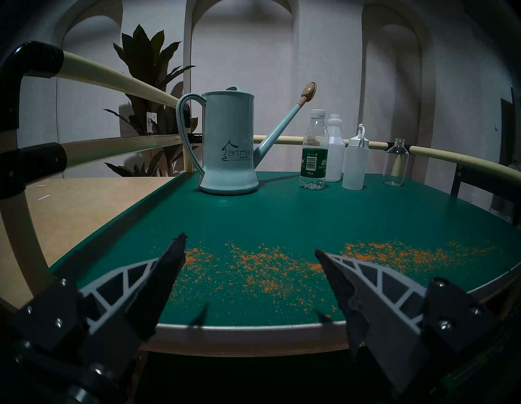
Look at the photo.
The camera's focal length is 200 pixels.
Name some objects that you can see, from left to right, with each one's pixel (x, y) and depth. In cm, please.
green potted plant: [145, 60]; 98.6 cm
light blue watering can: [230, 160]; 40.1 cm
clear glass bottle: [315, 142]; 44.5 cm
white squeeze bottle: [336, 147]; 53.1 cm
white squeeze bottle: [356, 158]; 46.4 cm
clear glass bottle: [397, 157]; 52.0 cm

